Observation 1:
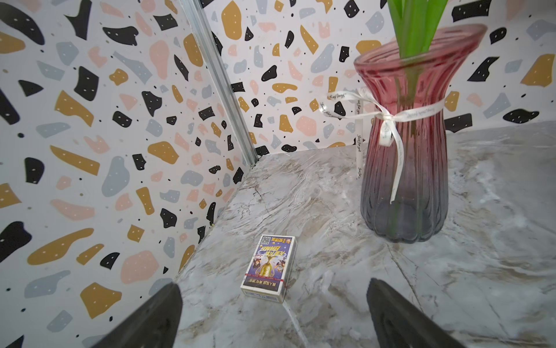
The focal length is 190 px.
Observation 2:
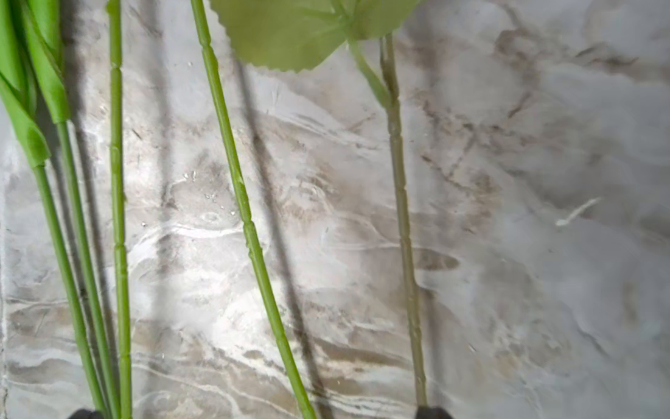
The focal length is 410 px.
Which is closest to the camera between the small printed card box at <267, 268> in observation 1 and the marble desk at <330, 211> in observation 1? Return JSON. {"answer": "small printed card box"}
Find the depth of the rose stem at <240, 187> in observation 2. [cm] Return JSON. {"answer_cm": 16.6}
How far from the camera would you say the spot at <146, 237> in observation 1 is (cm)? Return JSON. {"answer_cm": 37.1}
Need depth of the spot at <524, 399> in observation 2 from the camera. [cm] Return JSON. {"answer_cm": 19.8}
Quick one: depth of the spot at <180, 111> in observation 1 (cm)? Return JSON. {"answer_cm": 46.1}
